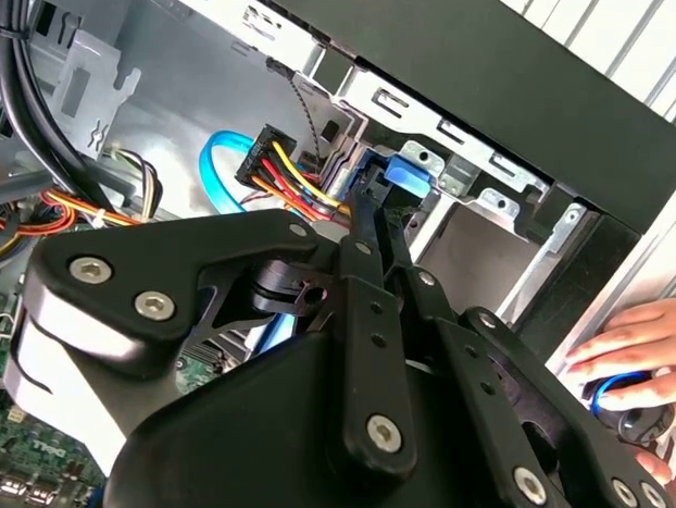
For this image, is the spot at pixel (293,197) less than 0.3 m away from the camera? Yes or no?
yes

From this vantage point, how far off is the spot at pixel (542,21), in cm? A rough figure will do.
30

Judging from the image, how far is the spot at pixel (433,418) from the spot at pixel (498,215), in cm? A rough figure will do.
11

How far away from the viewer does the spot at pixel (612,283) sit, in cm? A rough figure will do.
36

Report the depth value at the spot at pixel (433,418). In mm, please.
82

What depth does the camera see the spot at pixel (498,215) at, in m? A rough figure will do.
0.17

